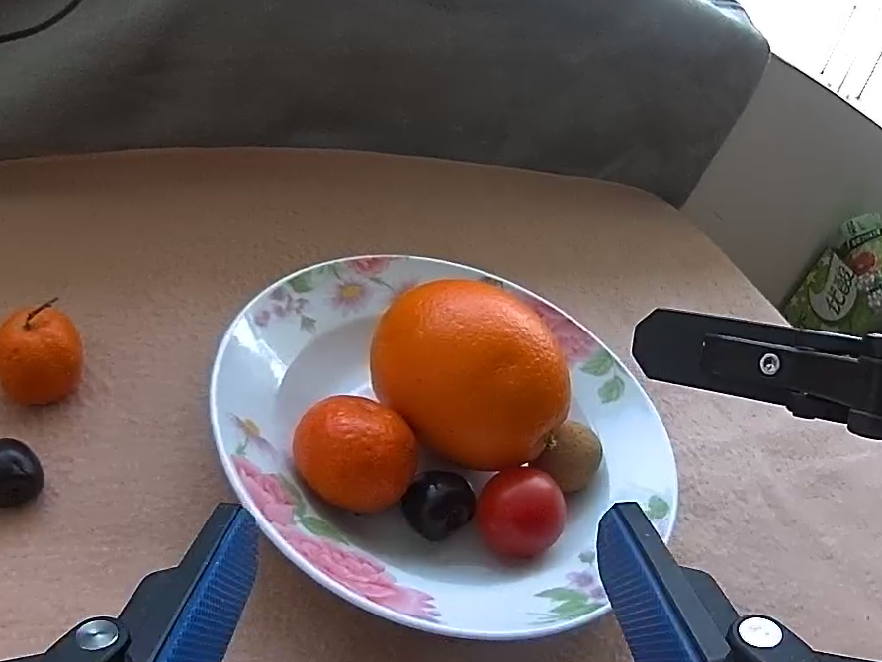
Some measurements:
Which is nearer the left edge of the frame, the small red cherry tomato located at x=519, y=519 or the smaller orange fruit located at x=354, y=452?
The smaller orange fruit.

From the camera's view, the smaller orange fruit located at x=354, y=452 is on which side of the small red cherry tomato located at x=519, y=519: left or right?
Left.

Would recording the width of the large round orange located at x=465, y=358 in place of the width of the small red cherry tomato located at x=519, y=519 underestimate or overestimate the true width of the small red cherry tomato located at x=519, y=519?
Overestimate.

